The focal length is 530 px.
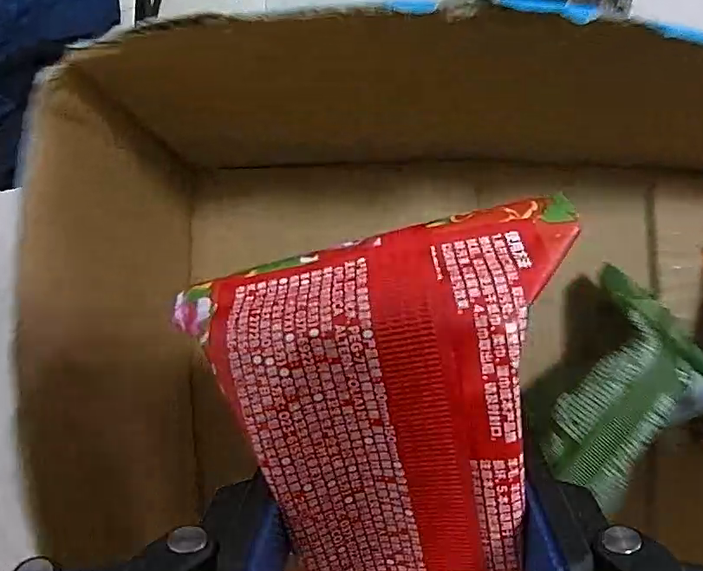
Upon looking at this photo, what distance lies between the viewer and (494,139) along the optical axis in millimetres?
183

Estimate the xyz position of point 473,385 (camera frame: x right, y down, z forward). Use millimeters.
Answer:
(19, 16, 82)

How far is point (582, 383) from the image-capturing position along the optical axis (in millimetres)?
173

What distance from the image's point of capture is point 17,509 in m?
0.21

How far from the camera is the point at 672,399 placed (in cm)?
15.6

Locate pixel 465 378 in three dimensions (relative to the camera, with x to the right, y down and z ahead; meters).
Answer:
(0.018, 0.015, 0.082)

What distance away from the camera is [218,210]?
21.2 cm

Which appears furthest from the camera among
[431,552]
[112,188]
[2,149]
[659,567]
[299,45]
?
[2,149]

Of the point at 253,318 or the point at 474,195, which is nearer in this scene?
the point at 253,318

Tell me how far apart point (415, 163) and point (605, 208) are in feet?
0.27

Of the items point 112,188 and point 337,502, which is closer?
point 337,502

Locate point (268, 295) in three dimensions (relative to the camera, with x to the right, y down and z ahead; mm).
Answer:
(-14, 2, 92)

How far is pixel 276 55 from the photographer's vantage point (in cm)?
12.3

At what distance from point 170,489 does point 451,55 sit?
0.17 meters

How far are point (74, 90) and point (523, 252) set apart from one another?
0.12 meters

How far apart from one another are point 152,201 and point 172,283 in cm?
3.3

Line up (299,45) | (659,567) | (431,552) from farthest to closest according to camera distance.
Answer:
1. (299,45)
2. (431,552)
3. (659,567)

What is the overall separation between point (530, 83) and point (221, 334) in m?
0.11

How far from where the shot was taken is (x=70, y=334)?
4.98 inches

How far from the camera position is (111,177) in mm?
147

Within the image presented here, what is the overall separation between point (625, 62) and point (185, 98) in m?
0.12

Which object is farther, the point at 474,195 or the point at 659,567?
the point at 474,195

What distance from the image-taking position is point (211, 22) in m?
0.11
